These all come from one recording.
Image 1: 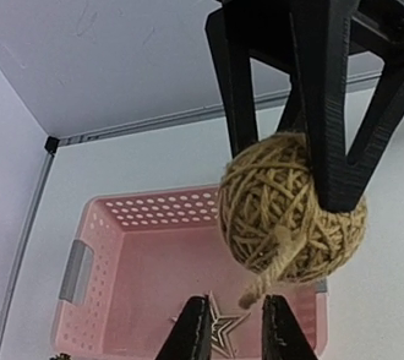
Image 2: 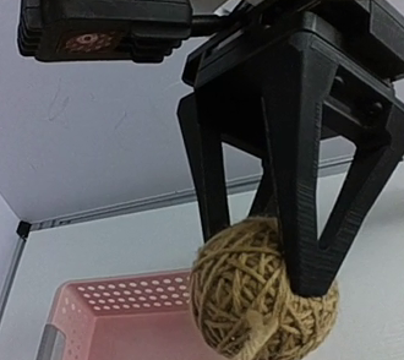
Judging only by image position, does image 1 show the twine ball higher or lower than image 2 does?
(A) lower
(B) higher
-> (B)
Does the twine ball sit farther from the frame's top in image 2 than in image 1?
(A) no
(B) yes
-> (B)
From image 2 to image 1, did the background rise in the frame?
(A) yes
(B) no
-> (A)
